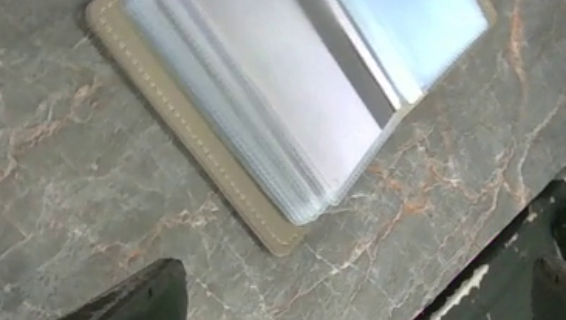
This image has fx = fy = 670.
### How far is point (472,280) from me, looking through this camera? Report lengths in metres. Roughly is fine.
~0.30 metres

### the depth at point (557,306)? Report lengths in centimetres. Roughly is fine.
~12 centimetres

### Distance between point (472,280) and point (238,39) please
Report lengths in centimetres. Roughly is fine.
~16 centimetres

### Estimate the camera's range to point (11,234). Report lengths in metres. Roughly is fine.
~0.20 metres

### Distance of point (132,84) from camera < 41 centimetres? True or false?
true

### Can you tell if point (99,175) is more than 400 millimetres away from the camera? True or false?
false

